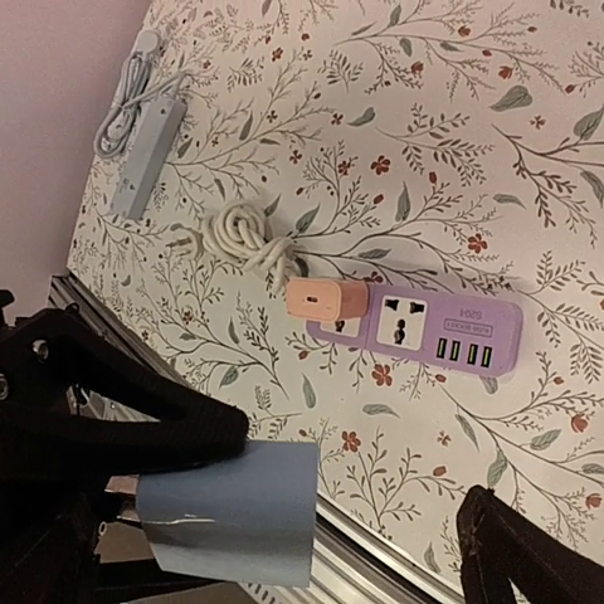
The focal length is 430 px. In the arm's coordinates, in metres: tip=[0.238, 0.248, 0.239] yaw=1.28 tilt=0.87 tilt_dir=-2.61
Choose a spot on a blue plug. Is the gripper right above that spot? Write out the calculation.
Blue plug: at (233, 510)
Going straight down, the gripper lands at: (276, 520)
Error right in the image ≈ -0.002 m
Error up in the image ≈ 0.006 m
Image right, in the arm's axes = (cos(yaw), sin(yaw)) = (cos(1.28), sin(1.28)) = (0.287, 0.958)
Image up, in the arm's axes = (-sin(yaw), cos(yaw)) = (-0.958, 0.287)
Move = error right * image right + error up * image up = -0.002 * (0.287, 0.958) + 0.006 * (-0.958, 0.287) = (-0.006, 0.000) m
Target = tip + move = (0.238, 0.248) + (-0.006, 0.000) = (0.232, 0.248) m
Distance to move = sqrt((-0.006)^2 + 0.000^2) = 0.006 m
Lined up (within 0.02 m)? 0.006 < 0.02, so yes
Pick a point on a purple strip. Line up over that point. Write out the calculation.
Purple strip: at (433, 330)
Going straight down, the gripper lands at: (276, 520)
Error right in the image ≈ -0.034 m (as if seen from straight overhead; perspective puts the point's pixel right of the landing spot)
Error up in the image ≈ 0.050 m
Image right, in the arm's axes = (cos(yaw), sin(yaw)) = (cos(1.28), sin(1.28)) = (0.287, 0.958)
Image up, in the arm's axes = (-sin(yaw), cos(yaw)) = (-0.958, 0.287)
Move = error right * image right + error up * image up = -0.034 * (0.287, 0.958) + 0.050 * (-0.958, 0.287) = (-0.058, -0.018) m
Target = tip + move = (0.238, 0.248) + (-0.058, -0.018) = (0.180, 0.230) m
Distance to move = sqrt((-0.058)^2 + (-0.018)^2) = 0.061 m
Lined up to begin with (within 0.02 m)? 0.061 >= 0.02, so no
